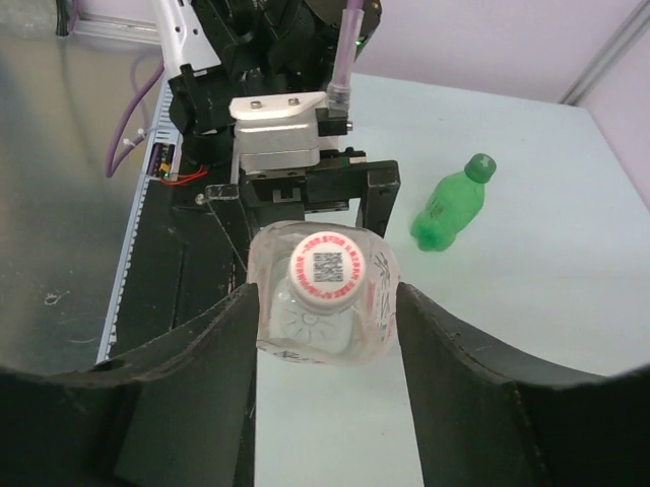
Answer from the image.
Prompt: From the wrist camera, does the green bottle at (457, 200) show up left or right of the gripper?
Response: Right.

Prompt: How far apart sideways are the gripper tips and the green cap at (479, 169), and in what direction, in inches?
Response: 6.7 in to the right.

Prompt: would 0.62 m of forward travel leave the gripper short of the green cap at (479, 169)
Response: No.

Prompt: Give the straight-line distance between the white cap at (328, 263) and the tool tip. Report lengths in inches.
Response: 0.4 in.

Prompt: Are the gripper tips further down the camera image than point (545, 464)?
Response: No.

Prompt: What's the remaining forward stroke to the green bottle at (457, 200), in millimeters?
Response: 259 mm.

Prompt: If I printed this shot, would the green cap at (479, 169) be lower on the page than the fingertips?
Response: No.

